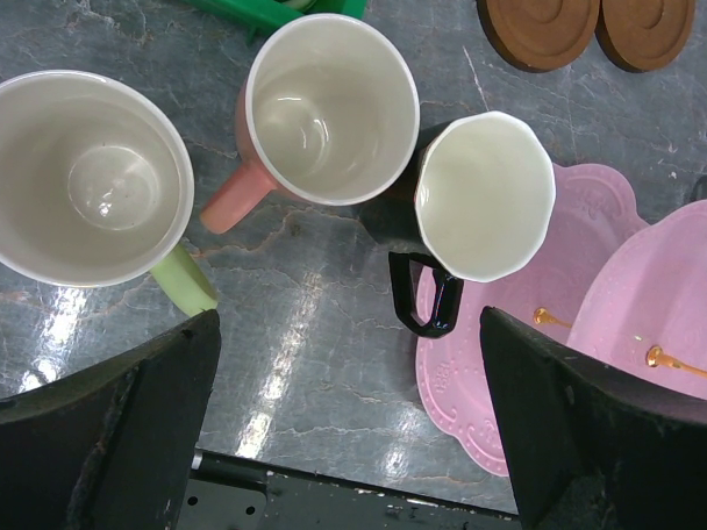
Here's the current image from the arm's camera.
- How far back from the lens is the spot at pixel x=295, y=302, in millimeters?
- 314 mm.
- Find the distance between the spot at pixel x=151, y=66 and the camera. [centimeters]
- 26.4 cm.
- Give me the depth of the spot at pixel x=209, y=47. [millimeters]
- 273 mm.
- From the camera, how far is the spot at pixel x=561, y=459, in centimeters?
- 9.1 cm.
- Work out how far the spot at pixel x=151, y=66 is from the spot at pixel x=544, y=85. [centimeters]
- 29.1 cm.
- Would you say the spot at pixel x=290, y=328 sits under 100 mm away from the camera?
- No.
